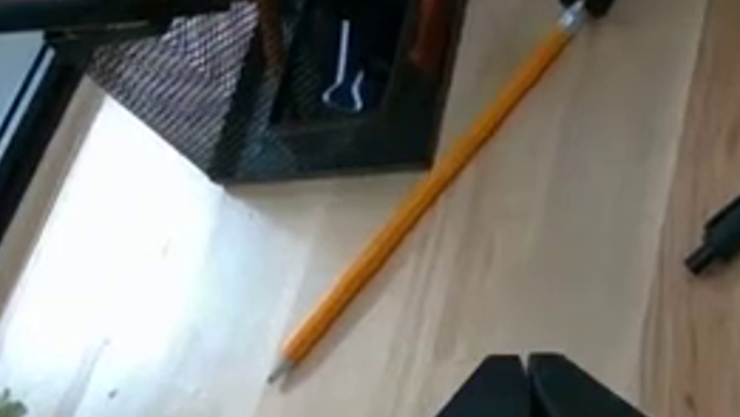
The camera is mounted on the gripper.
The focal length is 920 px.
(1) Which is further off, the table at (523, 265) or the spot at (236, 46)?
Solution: spot at (236, 46)
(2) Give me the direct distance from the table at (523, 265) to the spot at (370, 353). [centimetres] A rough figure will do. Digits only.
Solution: 6
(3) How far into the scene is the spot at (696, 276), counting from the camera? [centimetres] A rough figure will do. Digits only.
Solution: 27
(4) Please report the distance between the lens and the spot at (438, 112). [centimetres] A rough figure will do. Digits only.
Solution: 36
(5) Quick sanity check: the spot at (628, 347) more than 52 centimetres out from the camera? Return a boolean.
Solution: false
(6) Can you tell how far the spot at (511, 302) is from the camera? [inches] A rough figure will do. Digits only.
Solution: 12
